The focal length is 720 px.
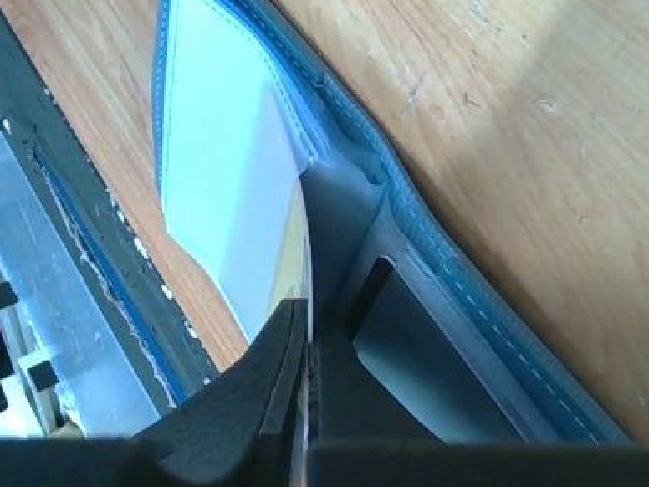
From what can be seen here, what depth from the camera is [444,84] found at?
0.364 ft

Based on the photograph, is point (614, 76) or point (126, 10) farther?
point (126, 10)

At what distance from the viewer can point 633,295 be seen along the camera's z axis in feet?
0.315

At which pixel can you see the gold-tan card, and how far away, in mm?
(303, 260), 140 mm

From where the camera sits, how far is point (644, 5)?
0.259ft

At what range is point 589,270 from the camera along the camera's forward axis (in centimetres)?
10.1

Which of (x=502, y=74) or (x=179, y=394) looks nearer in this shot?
(x=502, y=74)

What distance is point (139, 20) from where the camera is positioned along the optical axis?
0.206 meters

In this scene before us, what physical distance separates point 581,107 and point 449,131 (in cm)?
2.6

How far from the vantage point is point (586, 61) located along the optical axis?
0.289 feet

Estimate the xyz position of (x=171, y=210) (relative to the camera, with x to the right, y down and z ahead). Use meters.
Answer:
(-0.046, -0.010, 0.220)

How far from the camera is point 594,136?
0.092m

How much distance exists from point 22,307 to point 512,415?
77.9cm

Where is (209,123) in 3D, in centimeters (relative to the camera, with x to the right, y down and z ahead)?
(-2.7, -2.9, 17.3)

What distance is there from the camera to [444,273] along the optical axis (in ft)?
0.393

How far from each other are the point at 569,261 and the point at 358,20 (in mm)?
54

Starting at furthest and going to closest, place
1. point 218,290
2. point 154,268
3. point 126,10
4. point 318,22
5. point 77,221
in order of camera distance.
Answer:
point 77,221, point 154,268, point 218,290, point 126,10, point 318,22

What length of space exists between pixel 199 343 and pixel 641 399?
20.5 centimetres
